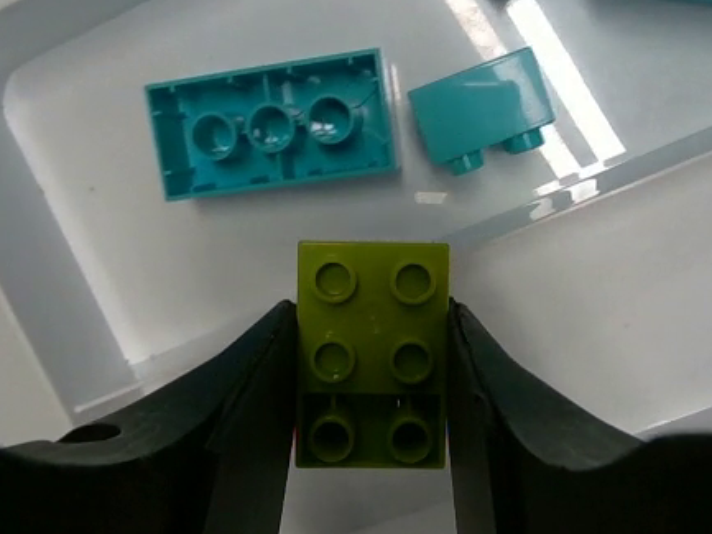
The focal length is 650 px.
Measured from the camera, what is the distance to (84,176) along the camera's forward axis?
0.206 m

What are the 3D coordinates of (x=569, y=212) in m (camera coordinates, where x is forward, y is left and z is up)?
(0.185, -0.063, 0.016)

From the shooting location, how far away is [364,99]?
0.569ft

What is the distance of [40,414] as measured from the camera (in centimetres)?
23.0

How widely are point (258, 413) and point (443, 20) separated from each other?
0.129m

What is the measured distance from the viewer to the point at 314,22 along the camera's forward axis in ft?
0.609

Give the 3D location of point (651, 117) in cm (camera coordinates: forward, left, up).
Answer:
(17.6, -8.4, 4.3)

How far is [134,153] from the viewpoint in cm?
20.2

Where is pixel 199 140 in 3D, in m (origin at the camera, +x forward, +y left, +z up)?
(0.176, 0.042, 0.034)

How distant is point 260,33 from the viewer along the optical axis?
189 mm

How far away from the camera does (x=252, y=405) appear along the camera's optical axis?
9.5 centimetres

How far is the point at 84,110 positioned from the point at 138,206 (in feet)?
0.109

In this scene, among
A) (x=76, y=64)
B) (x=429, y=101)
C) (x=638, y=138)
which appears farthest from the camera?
(x=76, y=64)

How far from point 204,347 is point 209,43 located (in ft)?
0.308

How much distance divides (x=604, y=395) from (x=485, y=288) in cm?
4.9

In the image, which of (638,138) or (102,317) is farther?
(102,317)

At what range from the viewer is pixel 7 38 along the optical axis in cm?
18.1

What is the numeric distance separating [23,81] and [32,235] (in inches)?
1.90

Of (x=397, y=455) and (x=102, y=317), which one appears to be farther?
(x=102, y=317)

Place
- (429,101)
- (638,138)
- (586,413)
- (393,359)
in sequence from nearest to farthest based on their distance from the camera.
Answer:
(586,413) < (393,359) < (429,101) < (638,138)

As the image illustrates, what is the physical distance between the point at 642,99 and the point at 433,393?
10.6 cm

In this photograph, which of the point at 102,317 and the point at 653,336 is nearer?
the point at 653,336

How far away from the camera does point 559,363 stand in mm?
194
